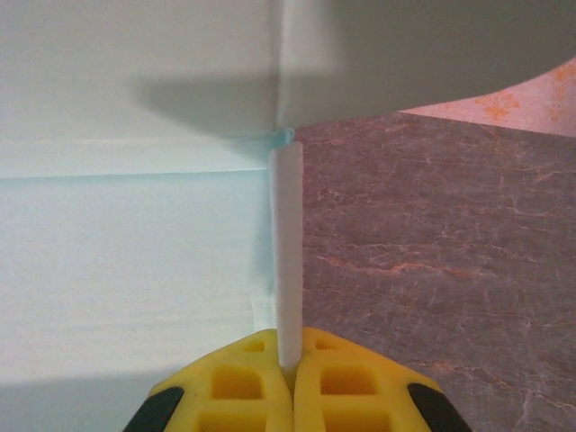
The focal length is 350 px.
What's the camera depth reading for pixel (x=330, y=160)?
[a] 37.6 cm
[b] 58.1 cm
b
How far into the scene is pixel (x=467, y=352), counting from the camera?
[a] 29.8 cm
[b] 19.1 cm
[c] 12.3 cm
a
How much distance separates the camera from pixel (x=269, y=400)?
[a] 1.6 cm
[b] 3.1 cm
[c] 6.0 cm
c
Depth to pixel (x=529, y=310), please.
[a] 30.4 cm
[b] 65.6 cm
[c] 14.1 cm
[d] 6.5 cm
a
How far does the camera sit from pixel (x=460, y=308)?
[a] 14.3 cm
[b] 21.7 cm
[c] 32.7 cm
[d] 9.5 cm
c
